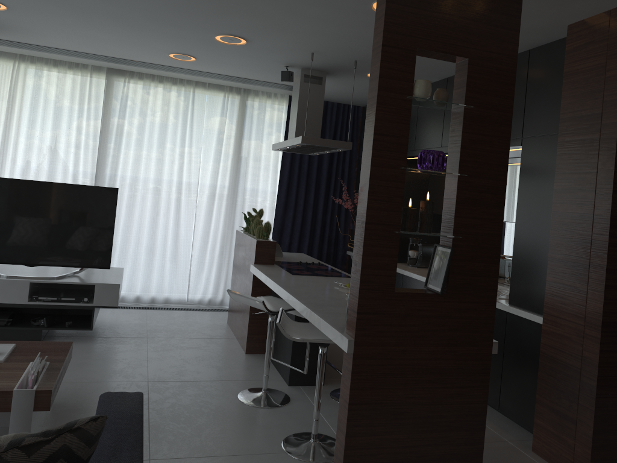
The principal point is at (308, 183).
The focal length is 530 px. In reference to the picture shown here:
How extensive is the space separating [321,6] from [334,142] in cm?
136

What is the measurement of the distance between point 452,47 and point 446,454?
1.91 m

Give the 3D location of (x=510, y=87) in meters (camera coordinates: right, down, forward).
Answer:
(0.98, -0.47, 2.60)

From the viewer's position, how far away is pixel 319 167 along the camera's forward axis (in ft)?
21.4

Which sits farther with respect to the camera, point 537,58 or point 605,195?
point 537,58

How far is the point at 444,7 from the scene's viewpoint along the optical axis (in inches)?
98.0

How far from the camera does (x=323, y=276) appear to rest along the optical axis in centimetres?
418

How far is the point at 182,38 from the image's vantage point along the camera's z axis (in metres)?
4.31

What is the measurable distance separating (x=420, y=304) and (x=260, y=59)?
301cm

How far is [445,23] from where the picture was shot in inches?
98.1

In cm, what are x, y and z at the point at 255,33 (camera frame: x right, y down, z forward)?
(-40, -113, 399)

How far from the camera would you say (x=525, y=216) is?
3607 mm

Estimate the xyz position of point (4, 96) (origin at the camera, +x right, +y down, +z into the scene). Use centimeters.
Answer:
(-318, -92, 556)

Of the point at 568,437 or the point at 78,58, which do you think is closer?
the point at 568,437

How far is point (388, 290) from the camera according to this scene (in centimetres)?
241

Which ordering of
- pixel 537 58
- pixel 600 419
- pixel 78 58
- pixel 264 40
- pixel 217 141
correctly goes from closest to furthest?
1. pixel 600 419
2. pixel 537 58
3. pixel 264 40
4. pixel 78 58
5. pixel 217 141

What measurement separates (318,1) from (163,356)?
2.93m

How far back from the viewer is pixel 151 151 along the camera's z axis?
596 centimetres

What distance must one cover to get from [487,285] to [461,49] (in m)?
1.14

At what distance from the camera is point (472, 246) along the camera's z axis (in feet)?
8.33

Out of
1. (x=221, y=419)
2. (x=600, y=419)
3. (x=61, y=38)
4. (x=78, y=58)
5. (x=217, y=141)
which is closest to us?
(x=600, y=419)

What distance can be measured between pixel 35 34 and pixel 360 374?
13.4ft

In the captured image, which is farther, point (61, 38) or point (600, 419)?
point (61, 38)
